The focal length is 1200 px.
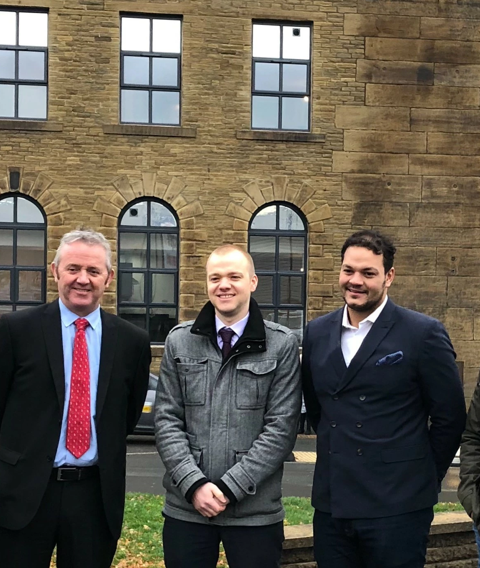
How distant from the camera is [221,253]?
17.2 ft

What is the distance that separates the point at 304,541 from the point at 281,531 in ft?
5.09

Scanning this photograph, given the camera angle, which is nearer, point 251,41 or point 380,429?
point 380,429

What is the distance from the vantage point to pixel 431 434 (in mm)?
5070

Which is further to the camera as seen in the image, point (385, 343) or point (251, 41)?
point (251, 41)

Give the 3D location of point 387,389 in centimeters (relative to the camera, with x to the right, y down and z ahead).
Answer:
(61, 44, 493)

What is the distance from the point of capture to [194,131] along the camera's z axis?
24.6 m

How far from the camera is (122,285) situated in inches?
972

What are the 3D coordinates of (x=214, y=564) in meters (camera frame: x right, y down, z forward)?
(-0.11, 1.23, 5.18)

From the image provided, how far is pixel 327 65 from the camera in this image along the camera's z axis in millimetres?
24916

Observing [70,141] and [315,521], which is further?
[70,141]

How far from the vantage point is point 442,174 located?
24997 mm

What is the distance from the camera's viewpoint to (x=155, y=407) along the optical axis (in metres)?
5.45

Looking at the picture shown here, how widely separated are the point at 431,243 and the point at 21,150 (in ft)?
28.2

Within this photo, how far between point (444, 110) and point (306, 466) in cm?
1091

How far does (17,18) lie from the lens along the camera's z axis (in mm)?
24325

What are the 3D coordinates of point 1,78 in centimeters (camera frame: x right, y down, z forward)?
(-478, -413, 2430)

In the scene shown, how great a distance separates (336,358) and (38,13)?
2070 cm

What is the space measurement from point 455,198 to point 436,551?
18.5m

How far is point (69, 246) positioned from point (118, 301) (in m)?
19.7

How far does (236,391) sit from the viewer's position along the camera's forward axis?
17.0 ft
